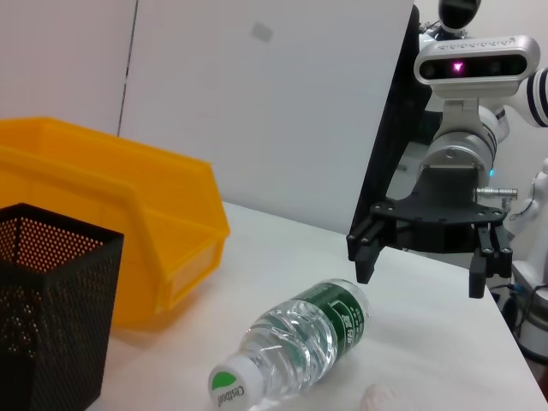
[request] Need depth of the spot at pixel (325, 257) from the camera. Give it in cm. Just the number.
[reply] 67.7
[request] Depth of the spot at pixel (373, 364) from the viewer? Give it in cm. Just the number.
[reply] 44.6
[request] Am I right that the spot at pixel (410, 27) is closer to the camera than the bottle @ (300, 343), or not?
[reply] nope
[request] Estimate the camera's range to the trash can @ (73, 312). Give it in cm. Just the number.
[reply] 27.1
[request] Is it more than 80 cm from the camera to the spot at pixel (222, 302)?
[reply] nope
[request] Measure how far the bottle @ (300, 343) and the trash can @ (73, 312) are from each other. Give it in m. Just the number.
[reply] 0.153
